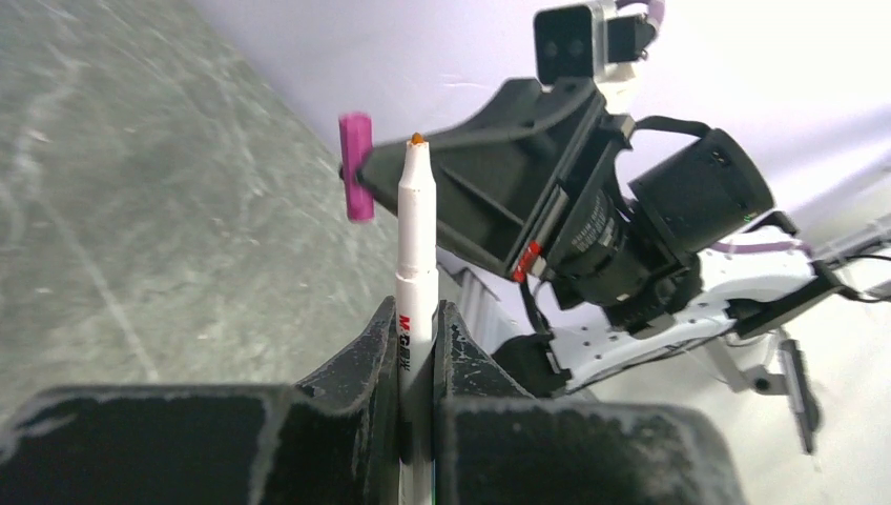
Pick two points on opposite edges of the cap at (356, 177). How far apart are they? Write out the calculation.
Real size ≈ 4.2 cm
Edges: (354, 112), (359, 222)
Size in the image = √((359 - 354)² + (222 - 112)²) = 110 px
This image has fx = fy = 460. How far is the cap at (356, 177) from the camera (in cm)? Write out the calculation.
Depth = focal length × real size / size in the image = 460 × 4.2 / 110 = 17.6 cm
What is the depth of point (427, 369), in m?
0.104
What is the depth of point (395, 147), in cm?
17.6
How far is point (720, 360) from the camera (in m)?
0.817
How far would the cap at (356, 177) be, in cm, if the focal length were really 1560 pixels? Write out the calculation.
Depth = focal length × real size / size in the image = 1560 × 4.2 / 110 = 59.6 cm
